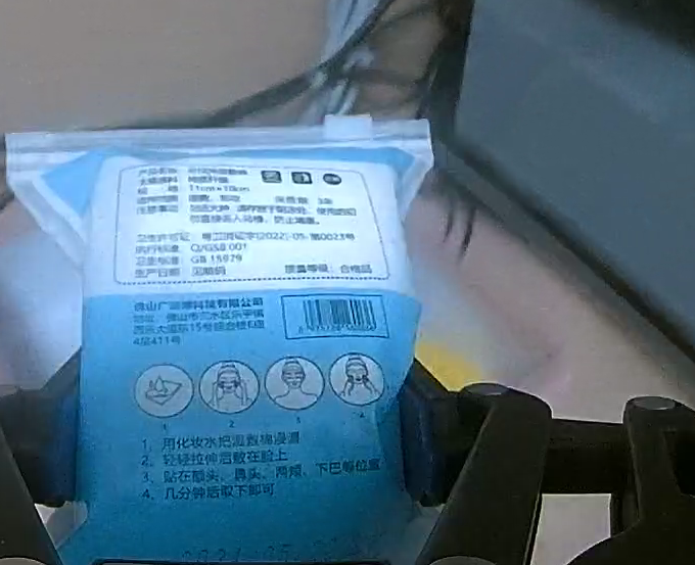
Query: What's the camera depth reading for the spot at column 499, row 492?
Result: 3.2 in
Query: What's the camera depth reading for the spot at column 685, row 234?
Result: 12.6 in
Query: What's farther from the viewpoint: the spot at column 663, row 218 or the spot at column 479, row 445?
Result: The spot at column 663, row 218
Query: Need the closer of the spot at column 513, row 453 and the spot at column 336, row 257 to the camera.
Result: The spot at column 513, row 453
Query: What is the depth value of the spot at column 604, row 144?
Result: 13.8 in
Query: How far do you reckon the spot at column 663, row 218 is from the spot at column 604, row 144?
Result: 1.9 in
Query: Give me the direct distance from the spot at column 513, row 453 to the spot at column 479, row 445.
Result: 0.2 in
